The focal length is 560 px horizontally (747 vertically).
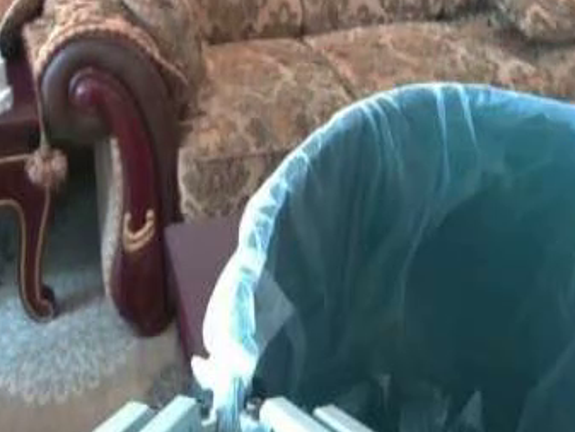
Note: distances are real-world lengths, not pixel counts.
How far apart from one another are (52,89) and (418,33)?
1.22 m

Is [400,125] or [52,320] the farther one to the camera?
[52,320]

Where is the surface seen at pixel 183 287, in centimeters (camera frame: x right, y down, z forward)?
(-16.7, 8.5, 86.9)

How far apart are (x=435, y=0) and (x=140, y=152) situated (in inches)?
48.99

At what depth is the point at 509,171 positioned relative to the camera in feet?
1.01

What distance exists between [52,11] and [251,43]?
0.68 m

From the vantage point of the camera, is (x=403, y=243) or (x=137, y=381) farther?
(x=137, y=381)

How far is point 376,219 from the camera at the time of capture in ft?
0.96

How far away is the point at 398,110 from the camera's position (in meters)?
0.29

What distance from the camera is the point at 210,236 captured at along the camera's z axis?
98.1cm

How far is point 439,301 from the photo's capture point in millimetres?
315

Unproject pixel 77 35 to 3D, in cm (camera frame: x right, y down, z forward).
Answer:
(-48.7, -31.6, 122.7)

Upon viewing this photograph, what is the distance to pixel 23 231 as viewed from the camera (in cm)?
142.4

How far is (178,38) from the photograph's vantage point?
4.675 feet

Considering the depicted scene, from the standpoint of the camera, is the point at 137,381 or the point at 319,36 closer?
the point at 137,381

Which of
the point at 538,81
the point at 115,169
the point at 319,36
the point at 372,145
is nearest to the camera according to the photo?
the point at 372,145

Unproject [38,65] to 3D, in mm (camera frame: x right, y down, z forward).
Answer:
(-588, -267, 1233)

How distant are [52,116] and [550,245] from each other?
1.19 m

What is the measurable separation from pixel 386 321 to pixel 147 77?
1123 mm

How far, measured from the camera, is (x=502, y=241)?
31.2 cm

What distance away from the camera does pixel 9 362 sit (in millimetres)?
1412

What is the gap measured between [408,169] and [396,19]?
1.84m

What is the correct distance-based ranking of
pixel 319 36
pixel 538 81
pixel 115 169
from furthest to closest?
pixel 319 36, pixel 538 81, pixel 115 169
